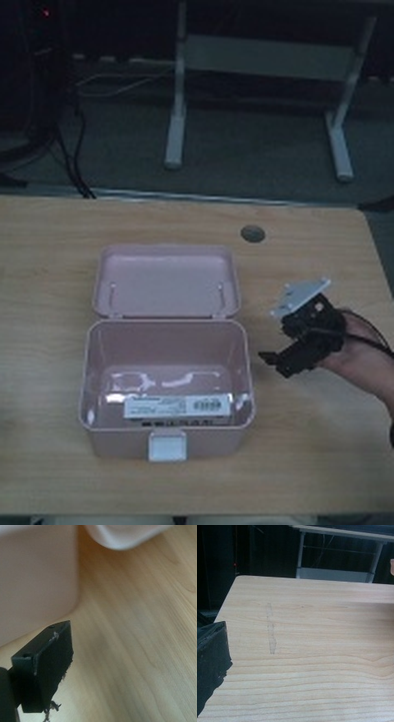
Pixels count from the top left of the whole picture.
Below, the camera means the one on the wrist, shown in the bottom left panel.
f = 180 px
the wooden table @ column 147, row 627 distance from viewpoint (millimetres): 189
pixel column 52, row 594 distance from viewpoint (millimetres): 144
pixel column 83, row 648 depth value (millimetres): 179
